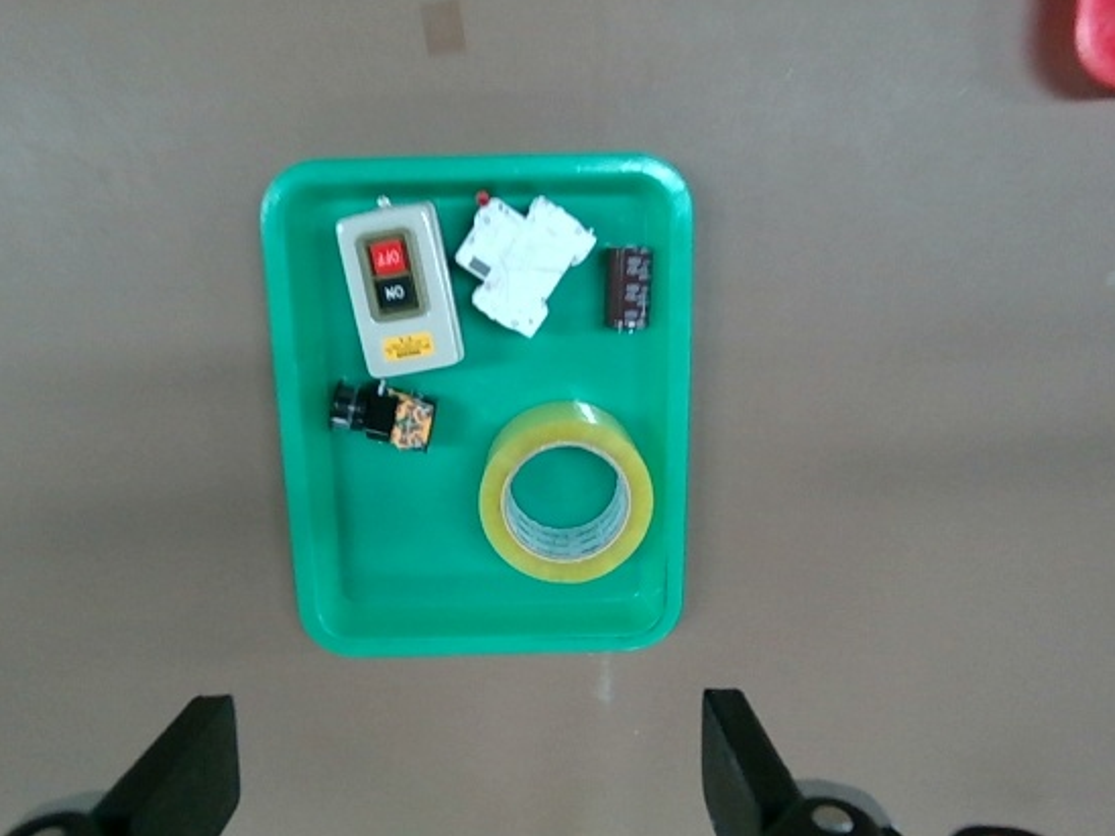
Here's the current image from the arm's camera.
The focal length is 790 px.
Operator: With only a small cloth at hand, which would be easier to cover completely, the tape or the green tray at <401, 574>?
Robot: The tape
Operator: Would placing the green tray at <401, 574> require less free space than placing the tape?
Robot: No
